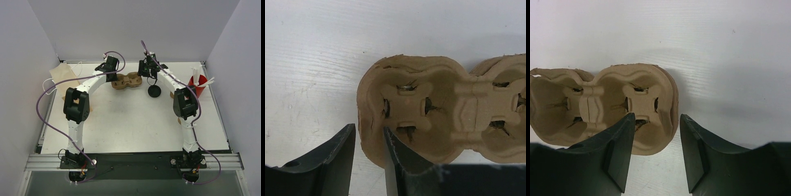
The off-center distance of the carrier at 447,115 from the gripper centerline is 7.8 centimeters right.
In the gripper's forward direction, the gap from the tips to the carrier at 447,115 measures 3.4 centimeters.
